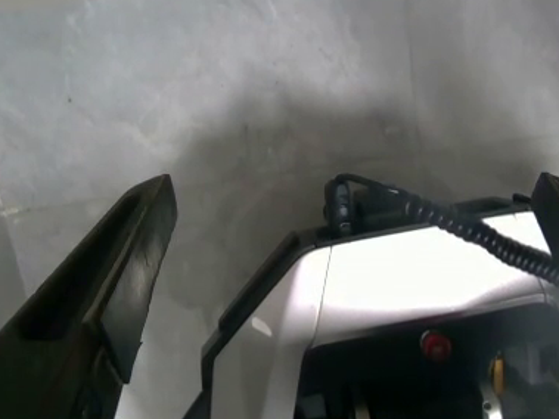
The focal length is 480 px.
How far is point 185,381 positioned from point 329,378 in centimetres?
33.0

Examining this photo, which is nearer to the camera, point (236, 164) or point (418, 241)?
point (418, 241)

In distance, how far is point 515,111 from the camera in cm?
65.5

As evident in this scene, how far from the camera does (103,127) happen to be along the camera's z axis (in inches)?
24.16

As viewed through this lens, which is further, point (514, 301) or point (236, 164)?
point (236, 164)

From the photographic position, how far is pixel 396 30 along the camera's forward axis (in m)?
0.613

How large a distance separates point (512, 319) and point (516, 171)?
0.298m

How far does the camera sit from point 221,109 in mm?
620

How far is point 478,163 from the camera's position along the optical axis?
26.39 inches

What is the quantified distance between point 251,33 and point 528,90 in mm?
390

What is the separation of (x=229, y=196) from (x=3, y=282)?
294 millimetres

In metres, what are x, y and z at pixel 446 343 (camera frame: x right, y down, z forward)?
(0.161, 0.129, 0.452)

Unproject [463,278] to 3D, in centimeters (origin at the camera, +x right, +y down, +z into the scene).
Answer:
(17.3, 6.4, 43.9)

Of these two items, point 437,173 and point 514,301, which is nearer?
point 514,301

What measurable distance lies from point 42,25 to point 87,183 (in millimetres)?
188

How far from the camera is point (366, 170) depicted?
2.149 feet

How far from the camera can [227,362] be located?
0.466 m

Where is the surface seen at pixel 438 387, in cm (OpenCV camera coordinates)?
(16.8, 18.7, 49.2)

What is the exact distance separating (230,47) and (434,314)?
39.4 cm

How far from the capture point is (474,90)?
2.105ft

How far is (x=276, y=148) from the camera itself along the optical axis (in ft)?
2.094
